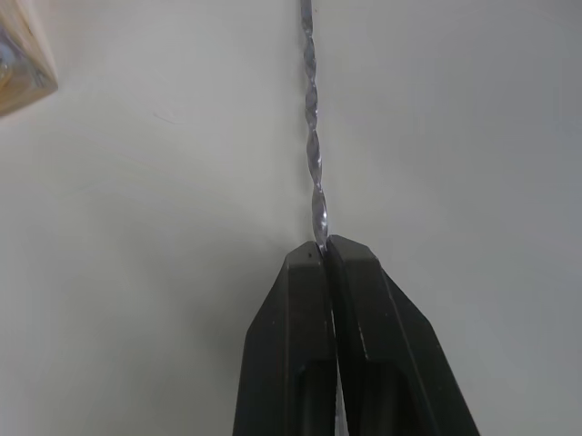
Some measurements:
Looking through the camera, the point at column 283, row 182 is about 120 millimeters away.
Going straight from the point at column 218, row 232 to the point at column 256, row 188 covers 19 millimeters.
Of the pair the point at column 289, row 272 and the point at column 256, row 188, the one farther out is the point at column 256, row 188.
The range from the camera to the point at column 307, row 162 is 122 millimeters.
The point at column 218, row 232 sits 116 millimeters from the camera.
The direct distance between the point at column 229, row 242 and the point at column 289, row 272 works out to 45 millimeters.
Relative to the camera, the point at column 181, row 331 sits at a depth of 102 millimeters.
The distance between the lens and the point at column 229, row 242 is 114 millimeters.
